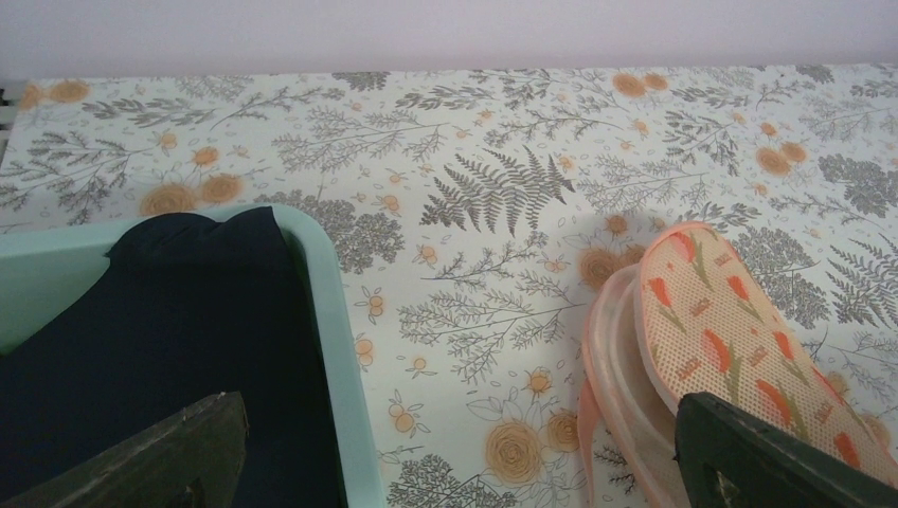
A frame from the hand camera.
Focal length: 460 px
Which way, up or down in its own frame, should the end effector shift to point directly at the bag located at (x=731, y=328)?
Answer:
Down.
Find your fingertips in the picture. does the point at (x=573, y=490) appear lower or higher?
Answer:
Lower.
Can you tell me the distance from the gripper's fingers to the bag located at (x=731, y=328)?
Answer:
Roughly 30.4 centimeters.
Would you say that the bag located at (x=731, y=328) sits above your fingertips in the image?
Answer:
Yes.
